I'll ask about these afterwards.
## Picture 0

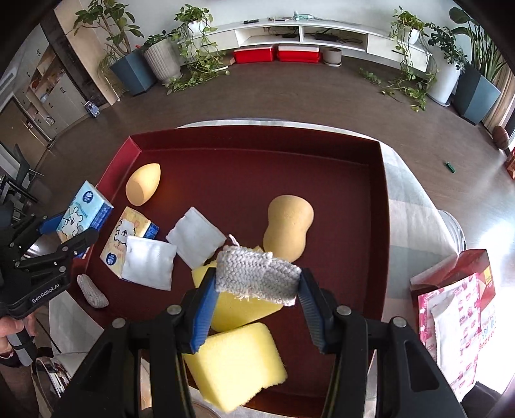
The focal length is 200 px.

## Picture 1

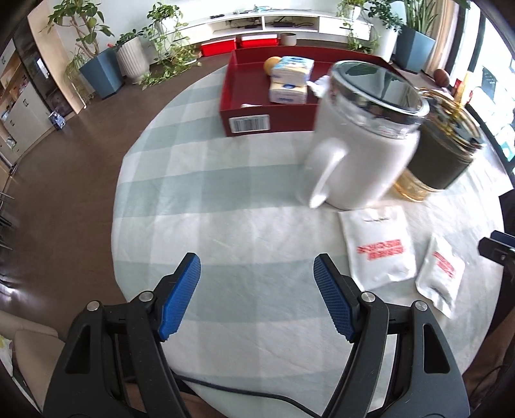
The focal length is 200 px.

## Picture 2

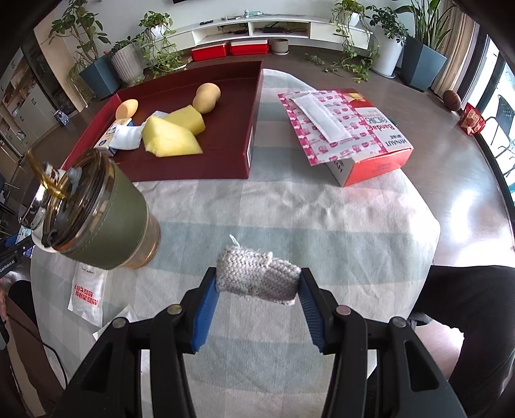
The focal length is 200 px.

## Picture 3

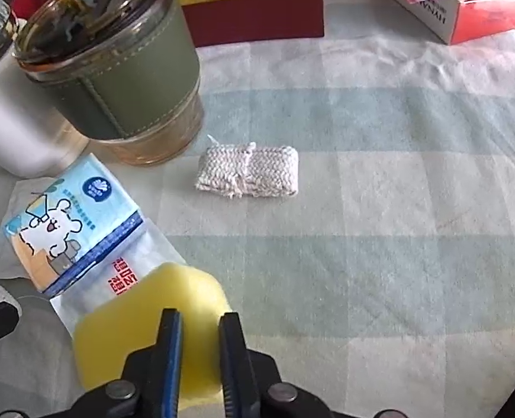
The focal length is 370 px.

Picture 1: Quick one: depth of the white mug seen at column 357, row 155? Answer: Roughly 12.0 centimeters from the viewpoint.
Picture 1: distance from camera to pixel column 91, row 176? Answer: 92.2 centimeters, roughly.
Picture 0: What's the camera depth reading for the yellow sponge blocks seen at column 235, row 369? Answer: Somewhere near 9.9 centimeters.
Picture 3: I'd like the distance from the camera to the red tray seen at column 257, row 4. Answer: About 23.2 centimeters.
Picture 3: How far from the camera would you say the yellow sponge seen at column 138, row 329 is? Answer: It's roughly 11.8 centimeters from the lens.
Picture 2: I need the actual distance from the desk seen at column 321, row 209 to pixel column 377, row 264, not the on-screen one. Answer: They're about 8.1 centimeters apart.
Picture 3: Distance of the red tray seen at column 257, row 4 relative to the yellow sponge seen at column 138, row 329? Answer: The distance is about 22.6 centimeters.
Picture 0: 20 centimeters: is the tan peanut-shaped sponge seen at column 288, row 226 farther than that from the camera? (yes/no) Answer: no
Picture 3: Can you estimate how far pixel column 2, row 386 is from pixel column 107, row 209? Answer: approx 13.9 centimeters
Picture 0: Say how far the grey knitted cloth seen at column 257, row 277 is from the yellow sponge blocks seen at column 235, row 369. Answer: Looks like 6.3 centimeters.
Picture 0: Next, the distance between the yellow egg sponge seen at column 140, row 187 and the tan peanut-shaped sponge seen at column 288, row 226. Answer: I'd say 17.7 centimeters.
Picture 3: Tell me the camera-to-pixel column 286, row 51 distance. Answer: Its depth is about 25.5 centimeters.
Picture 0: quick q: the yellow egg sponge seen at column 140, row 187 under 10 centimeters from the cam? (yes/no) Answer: no
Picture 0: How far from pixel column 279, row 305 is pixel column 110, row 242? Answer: Somewhere around 20.0 centimeters.
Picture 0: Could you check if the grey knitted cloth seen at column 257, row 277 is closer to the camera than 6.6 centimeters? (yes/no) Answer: no
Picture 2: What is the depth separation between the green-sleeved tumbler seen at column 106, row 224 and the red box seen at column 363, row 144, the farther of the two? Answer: About 5.7 centimeters.
